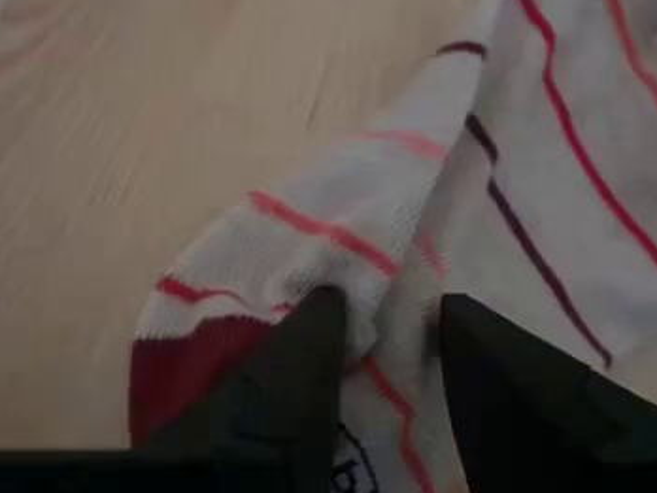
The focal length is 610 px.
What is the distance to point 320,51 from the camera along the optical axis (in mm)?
115

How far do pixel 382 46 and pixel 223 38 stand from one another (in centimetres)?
3.0

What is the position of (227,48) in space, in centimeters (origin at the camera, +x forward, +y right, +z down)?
(11.3, -1.9, -3.7)

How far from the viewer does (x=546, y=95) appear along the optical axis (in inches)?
4.59

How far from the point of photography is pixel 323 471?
8.2 cm

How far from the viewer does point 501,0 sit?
116 millimetres

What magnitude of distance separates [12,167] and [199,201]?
0.107ft

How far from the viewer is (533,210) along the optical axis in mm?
113

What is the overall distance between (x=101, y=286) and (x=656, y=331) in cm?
9.9

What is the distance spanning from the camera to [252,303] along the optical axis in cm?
10.2

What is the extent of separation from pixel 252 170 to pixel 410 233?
0.100ft

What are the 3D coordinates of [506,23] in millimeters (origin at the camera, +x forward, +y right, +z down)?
(117, 35, -44)

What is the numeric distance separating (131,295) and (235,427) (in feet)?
0.157

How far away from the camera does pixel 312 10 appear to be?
0.117 m

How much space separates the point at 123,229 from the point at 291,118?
1.41 inches

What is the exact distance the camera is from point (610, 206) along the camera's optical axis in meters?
0.115

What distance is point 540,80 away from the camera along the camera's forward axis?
11.7 cm

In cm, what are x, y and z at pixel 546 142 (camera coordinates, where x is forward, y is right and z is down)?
(11.6, 4.2, -2.0)
